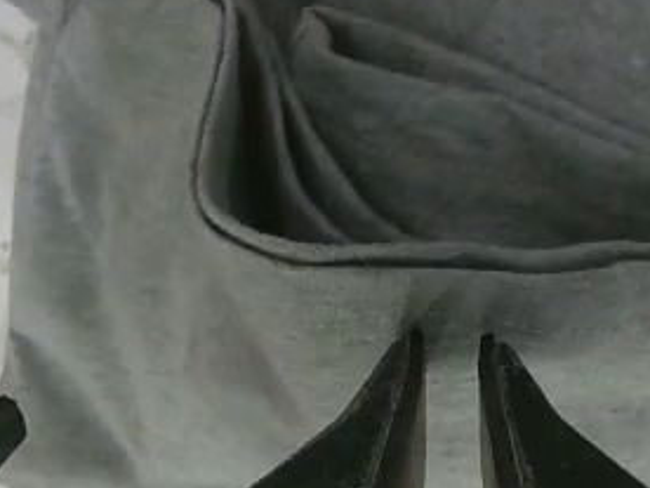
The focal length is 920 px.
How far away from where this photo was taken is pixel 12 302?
0.922 feet

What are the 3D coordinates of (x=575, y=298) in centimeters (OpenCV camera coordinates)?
(4.2, 0.9, 15.0)

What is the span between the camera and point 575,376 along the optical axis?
16.4 centimetres

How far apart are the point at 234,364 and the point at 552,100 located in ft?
0.359

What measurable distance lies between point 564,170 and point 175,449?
0.170 meters

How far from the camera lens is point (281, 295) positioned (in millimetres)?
168

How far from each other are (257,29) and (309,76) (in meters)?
0.014

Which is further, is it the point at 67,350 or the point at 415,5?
the point at 67,350

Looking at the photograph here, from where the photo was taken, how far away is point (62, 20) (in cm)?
21.9

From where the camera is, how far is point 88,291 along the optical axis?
264mm

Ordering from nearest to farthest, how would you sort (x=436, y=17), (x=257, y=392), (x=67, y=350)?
(x=436, y=17) → (x=257, y=392) → (x=67, y=350)

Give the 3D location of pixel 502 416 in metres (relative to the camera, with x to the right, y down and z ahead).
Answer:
(0.021, 0.021, 0.109)

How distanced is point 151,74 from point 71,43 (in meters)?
0.027

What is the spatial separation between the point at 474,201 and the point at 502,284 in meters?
0.022

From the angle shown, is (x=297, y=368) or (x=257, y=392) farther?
(x=257, y=392)

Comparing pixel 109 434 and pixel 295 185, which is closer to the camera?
pixel 295 185

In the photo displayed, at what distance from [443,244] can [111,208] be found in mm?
108

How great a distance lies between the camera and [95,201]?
23.8 centimetres

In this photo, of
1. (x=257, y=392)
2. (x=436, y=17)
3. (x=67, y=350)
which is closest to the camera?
(x=436, y=17)

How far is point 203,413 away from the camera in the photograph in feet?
0.857

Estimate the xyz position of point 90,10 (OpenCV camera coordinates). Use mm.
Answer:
(-46, -47, 192)

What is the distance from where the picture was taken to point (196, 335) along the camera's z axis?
242 mm

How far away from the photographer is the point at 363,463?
96 mm
